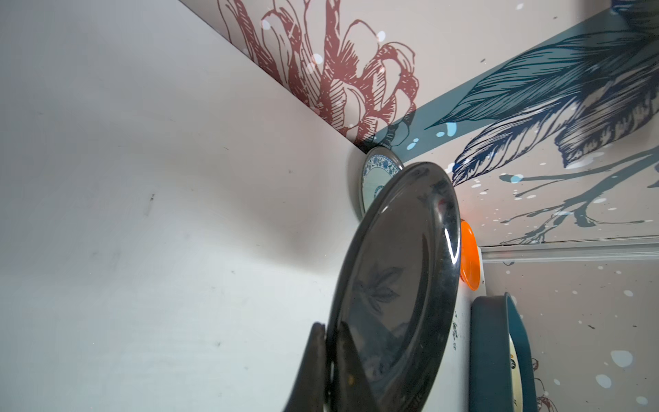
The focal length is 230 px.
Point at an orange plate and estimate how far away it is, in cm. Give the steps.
Position in the image: (470, 261)
Edges: (470, 227), (470, 288)
Span in the image = 288 - 227 = 61 px
Real span ≈ 13.9 cm
Distance from the camera = focal length × real span / span in the image = 230 × 13.9 / 61 = 52.4 cm
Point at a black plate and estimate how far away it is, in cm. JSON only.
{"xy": [413, 305], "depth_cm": 16.1}
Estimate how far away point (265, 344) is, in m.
0.179
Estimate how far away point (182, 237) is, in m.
0.152
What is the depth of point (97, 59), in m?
0.138
